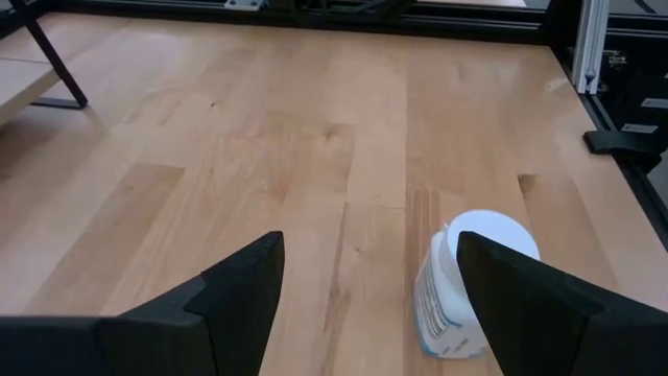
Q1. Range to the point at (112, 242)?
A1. 240 mm

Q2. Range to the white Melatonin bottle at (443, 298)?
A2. 154 mm

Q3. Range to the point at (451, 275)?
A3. 148 mm

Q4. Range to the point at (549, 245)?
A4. 239 mm

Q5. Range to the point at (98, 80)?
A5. 381 mm

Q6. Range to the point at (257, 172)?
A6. 286 mm

